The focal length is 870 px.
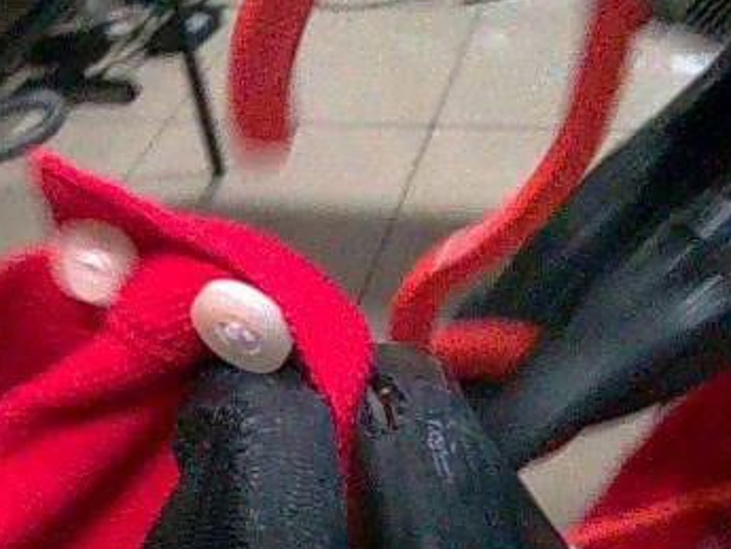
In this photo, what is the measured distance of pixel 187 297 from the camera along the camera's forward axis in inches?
3.38

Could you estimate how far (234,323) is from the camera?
0.079m

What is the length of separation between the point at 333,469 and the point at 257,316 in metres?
0.017

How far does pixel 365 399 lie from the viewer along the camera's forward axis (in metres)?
0.078

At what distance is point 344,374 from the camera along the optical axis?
79 millimetres

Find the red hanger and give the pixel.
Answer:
(602, 30)

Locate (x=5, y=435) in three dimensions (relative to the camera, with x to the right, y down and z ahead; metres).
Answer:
(-0.044, 0.020, 0.101)

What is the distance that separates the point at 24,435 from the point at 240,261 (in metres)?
0.039

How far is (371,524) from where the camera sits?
6.7 cm

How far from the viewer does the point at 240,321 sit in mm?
79

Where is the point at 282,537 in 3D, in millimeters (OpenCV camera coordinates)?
(-6, 19, 61)

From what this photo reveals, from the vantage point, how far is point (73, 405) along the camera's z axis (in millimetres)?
98

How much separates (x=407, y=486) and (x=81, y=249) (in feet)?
0.171

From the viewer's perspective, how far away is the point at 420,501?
0.065m

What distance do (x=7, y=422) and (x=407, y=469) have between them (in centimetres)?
5.7
